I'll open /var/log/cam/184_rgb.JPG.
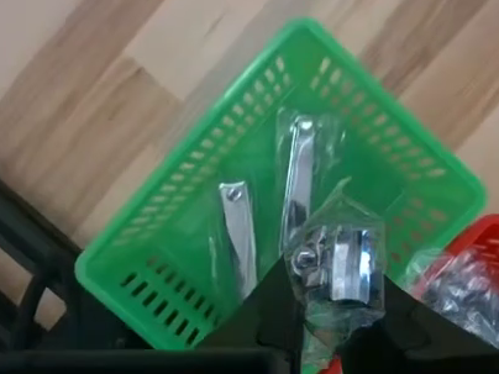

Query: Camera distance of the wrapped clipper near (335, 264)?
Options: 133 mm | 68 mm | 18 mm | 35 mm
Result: 68 mm
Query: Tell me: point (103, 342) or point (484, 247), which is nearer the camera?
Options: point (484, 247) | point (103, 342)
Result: point (484, 247)
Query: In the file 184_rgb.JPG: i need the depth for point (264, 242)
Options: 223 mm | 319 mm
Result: 223 mm
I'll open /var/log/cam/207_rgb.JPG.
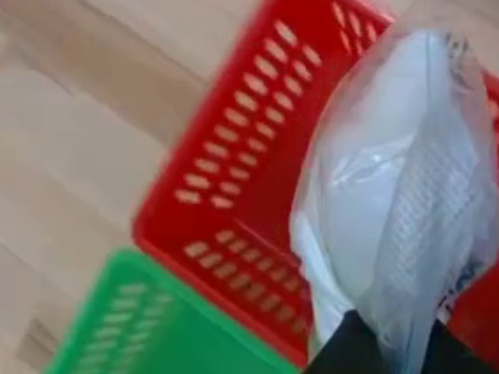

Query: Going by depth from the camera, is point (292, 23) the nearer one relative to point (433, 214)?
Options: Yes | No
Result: No
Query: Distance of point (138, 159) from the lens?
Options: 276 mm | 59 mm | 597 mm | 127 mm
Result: 276 mm
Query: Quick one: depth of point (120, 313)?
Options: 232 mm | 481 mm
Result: 232 mm
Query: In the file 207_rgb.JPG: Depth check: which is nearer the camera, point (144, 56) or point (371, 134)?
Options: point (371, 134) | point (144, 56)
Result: point (371, 134)
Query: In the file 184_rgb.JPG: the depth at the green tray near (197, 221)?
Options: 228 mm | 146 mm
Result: 228 mm
